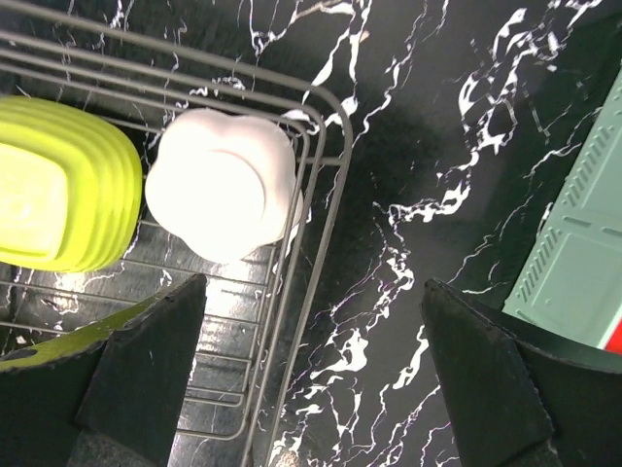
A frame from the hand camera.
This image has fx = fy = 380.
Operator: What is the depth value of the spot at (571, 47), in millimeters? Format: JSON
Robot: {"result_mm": 269}
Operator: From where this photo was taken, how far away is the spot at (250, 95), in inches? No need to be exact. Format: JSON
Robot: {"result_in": 10}
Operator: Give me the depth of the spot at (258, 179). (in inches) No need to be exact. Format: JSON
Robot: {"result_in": 8}
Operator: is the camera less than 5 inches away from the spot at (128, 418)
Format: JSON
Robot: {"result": true}
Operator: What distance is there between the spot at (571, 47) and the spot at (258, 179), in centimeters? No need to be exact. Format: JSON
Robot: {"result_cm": 25}
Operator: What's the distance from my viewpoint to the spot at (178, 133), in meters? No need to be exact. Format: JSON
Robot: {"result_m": 0.22}
